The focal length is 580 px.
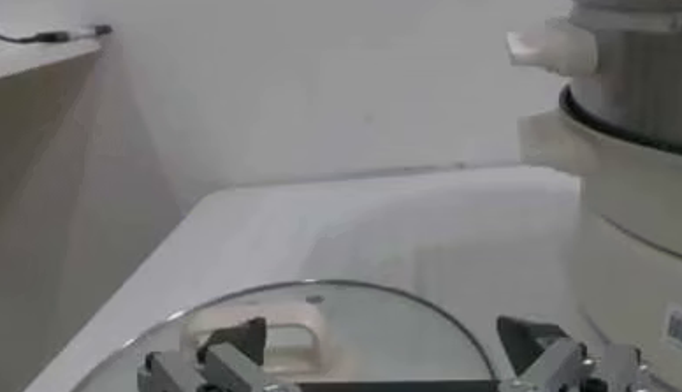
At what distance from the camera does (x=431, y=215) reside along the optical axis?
59.5 centimetres

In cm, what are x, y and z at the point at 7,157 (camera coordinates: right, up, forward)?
(-44.9, 5.2, 78.3)

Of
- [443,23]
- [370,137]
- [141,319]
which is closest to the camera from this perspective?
[141,319]

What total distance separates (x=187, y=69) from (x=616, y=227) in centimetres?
54.6

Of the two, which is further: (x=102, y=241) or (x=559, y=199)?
(x=102, y=241)

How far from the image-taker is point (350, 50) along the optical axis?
67.6 centimetres

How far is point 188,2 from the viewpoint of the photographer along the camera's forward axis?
0.68 metres

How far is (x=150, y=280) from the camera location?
0.55m

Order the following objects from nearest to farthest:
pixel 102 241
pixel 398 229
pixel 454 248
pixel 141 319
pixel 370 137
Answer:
pixel 141 319, pixel 454 248, pixel 398 229, pixel 370 137, pixel 102 241

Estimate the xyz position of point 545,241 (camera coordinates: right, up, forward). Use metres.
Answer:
(0.182, -0.041, 0.508)

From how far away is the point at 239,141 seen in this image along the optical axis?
0.74 metres

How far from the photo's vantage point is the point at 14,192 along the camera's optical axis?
0.80m

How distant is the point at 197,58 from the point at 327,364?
1.578ft

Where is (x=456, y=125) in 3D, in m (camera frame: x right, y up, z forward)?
(0.138, 0.084, 0.690)

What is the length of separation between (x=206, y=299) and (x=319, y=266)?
0.337 ft

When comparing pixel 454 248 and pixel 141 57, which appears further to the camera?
pixel 141 57

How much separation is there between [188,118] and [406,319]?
17.20 inches

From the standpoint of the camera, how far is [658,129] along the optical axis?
0.918 ft

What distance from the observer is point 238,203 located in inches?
27.65

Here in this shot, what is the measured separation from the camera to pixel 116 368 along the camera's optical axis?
1.390 feet

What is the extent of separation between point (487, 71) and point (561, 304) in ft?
1.08

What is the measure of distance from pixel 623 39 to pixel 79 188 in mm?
709

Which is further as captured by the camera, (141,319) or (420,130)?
(420,130)
